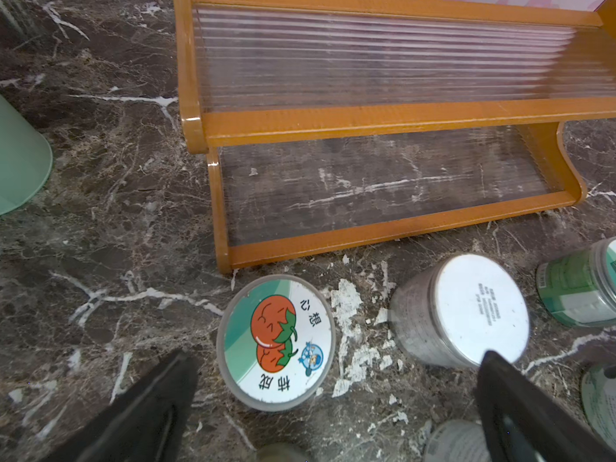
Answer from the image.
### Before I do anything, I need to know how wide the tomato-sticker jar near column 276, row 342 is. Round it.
I'd put it at 8 cm.

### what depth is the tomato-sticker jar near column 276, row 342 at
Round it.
21 cm from the camera.

